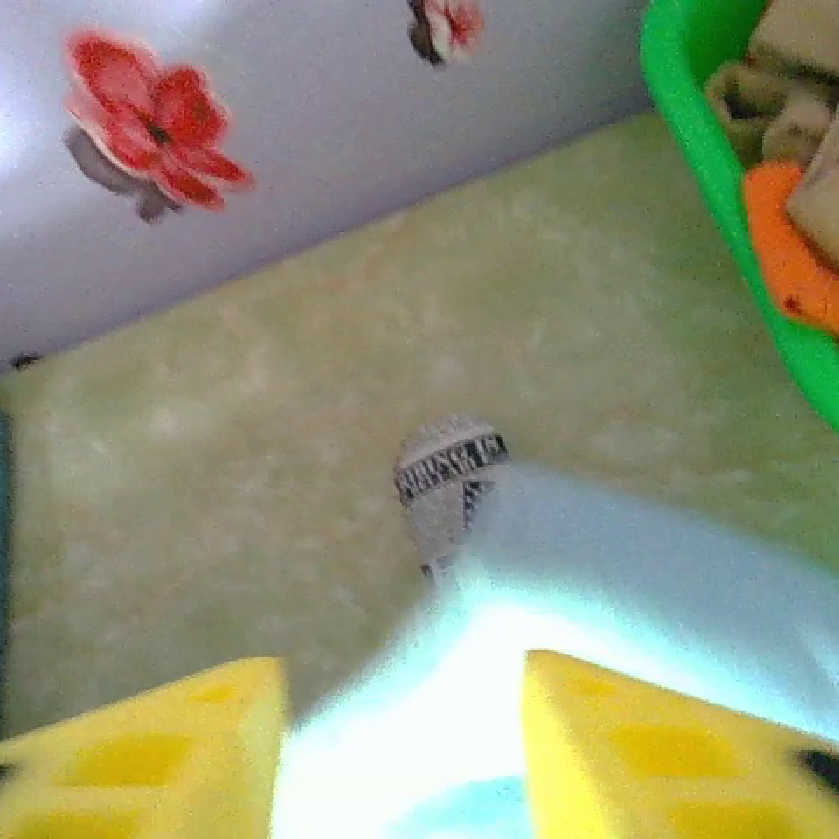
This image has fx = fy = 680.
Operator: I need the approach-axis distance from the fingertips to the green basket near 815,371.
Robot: Around 0.137 m
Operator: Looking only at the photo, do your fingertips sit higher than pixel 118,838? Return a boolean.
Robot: True
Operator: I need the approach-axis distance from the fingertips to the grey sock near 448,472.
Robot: Around 0.208 m
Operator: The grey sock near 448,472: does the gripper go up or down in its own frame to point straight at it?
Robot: Down
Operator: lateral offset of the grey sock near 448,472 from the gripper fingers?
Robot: Right: 0.025 m
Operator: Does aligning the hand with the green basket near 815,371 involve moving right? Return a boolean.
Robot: True
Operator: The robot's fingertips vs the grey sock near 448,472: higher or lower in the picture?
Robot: Lower
